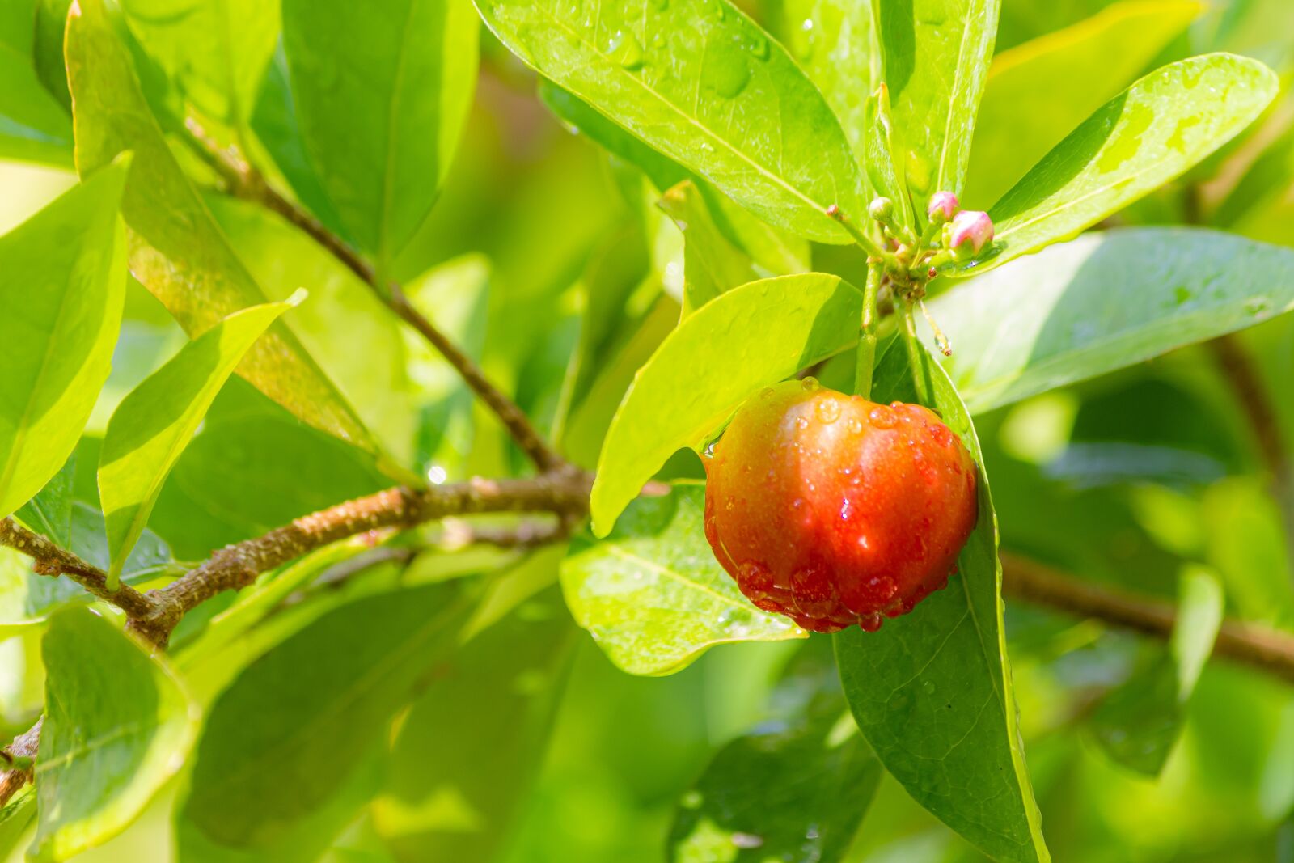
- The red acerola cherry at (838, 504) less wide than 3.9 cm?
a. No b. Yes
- b. Yes
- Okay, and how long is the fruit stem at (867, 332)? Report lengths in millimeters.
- 11 mm
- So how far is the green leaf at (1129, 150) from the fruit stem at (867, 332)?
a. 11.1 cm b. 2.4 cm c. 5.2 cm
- b. 2.4 cm
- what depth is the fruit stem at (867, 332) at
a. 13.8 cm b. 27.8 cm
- a. 13.8 cm
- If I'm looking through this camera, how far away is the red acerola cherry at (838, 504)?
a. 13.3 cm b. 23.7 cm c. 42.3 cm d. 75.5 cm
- a. 13.3 cm
